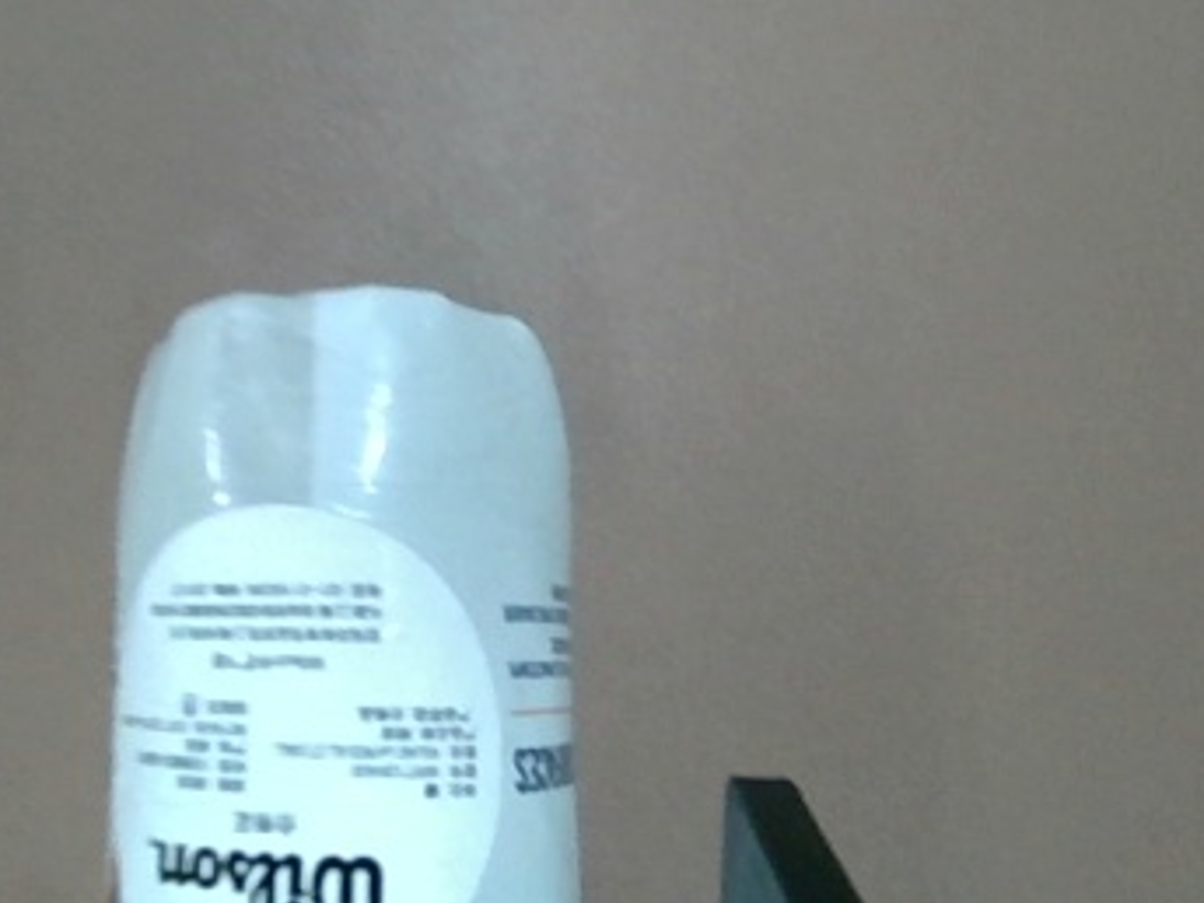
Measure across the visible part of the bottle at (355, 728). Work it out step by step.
True size ≈ 6.9 cm
Edges: (113, 728), (568, 728)
Size in pixels = 568 - 113 = 455 px
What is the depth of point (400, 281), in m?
0.281
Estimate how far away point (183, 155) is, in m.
0.287
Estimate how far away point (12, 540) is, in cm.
27.0
